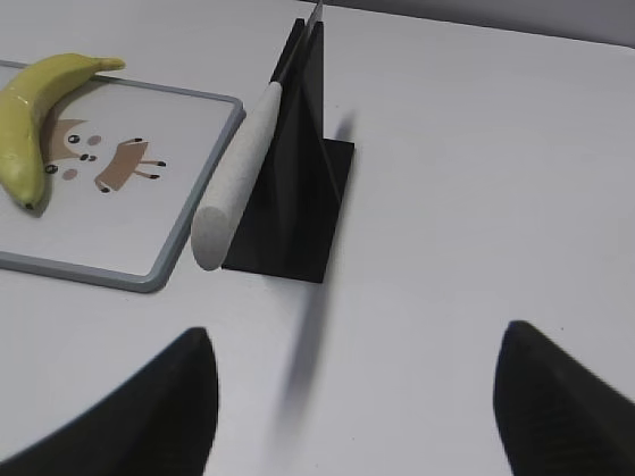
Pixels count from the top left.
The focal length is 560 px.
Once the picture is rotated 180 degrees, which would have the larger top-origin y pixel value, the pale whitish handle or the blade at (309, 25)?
the blade
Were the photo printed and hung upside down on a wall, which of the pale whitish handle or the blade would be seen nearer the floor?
the blade
